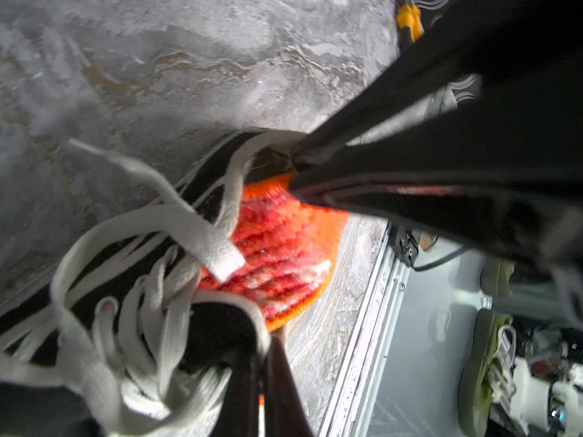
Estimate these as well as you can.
Q: Pixel (281, 128) — depth?
A: 240 millimeters.
Q: Pixel (17, 231) — depth?
A: 120 millimeters.
Q: Pixel (55, 85) — depth?
A: 126 millimeters.
Q: Pixel (230, 72) — depth?
A: 200 millimeters.
Q: Pixel (411, 310) — depth?
A: 437 millimeters.
Q: Pixel (400, 427) — depth?
A: 413 millimeters.
Q: How far does the camera sit from pixel (23, 300)?
A: 118 millimeters.
